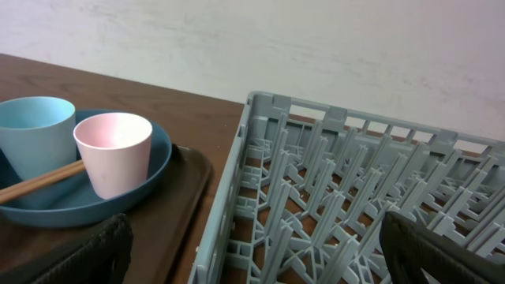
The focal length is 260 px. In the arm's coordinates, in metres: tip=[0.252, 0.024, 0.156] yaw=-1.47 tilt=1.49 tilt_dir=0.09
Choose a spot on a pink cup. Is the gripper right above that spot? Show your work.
Pink cup: at (113, 134)
Going straight down, the gripper lands: below the image
Offset right in the image ~ -0.153 m
Offset up in the image ~ 0.199 m
Image right, in the arm's axes = (cos(yaw), sin(yaw)) = (cos(-1.47), sin(-1.47)) = (0.101, -0.995)
Image up, in the arm's axes = (-sin(yaw), cos(yaw)) = (0.995, 0.101)
Move = offset right * image right + offset up * image up = -0.153 * (0.101, -0.995) + 0.199 * (0.995, 0.101) = (0.183, 0.172) m
New position = tip + move = (0.252, 0.024) + (0.183, 0.172) = (0.435, 0.196) m
Distance to move = sqrt(0.183**2 + 0.172**2) = 0.251 m
Lined up (within 0.02 m)? 0.251 >= 0.02, so no
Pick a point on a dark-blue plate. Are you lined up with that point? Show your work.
Dark-blue plate: at (46, 213)
Going straight down, the gripper lands: below the image
Offset right in the image ~ -0.162 m
Offset up in the image ~ 0.093 m
Image right, in the arm's axes = (cos(yaw), sin(yaw)) = (cos(-1.47), sin(-1.47)) = (0.101, -0.995)
Image up, in the arm's axes = (-sin(yaw), cos(yaw)) = (0.995, 0.101)
Move = offset right * image right + offset up * image up = -0.162 * (0.101, -0.995) + 0.093 * (0.995, 0.101) = (0.076, 0.171) m
New position = tip + move = (0.252, 0.024) + (0.076, 0.171) = (0.328, 0.195) m
Distance to move = sqrt(0.076**2 + 0.171**2) = 0.187 m
Lined up (within 0.02 m)? 0.187 >= 0.02, so no
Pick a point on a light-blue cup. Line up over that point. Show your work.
Light-blue cup: at (37, 117)
Going straight down, the gripper lands: below the image
Offset right in the image ~ -0.240 m
Offset up in the image ~ 0.202 m
Image right, in the arm's axes = (cos(yaw), sin(yaw)) = (cos(-1.47), sin(-1.47)) = (0.101, -0.995)
Image up, in the arm's axes = (-sin(yaw), cos(yaw)) = (0.995, 0.101)
Move = offset right * image right + offset up * image up = -0.240 * (0.101, -0.995) + 0.202 * (0.995, 0.101) = (0.177, 0.259) m
New position = tip + move = (0.252, 0.024) + (0.177, 0.259) = (0.429, 0.283) m
Distance to move = sqrt(0.177**2 + 0.259**2) = 0.314 m
Lined up before moving (within 0.02 m)? 0.314 >= 0.02, so no
